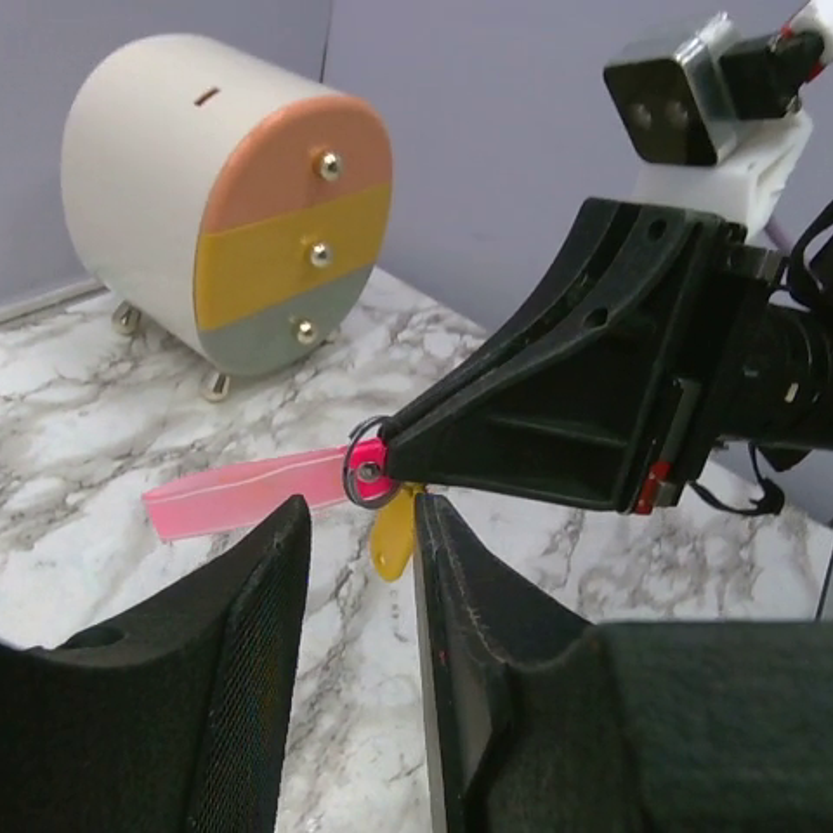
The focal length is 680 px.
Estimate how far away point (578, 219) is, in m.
0.246
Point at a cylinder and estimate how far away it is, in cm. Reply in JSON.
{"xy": [228, 181], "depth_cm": 45.9}
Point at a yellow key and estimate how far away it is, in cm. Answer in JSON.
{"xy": [394, 524], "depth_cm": 23.2}
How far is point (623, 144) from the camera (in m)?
0.665
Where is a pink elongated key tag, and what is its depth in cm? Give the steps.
Pixel: (224, 498)
Edges: (150, 513), (383, 471)
Apparent size = √((383 - 150)² + (513 - 471)²) = 237 px
Physical size ≈ 8.2 cm
Distance from the camera = focal length × physical size / apparent size = 680 × 8.2 / 237 = 23.5 cm
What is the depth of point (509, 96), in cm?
70.9
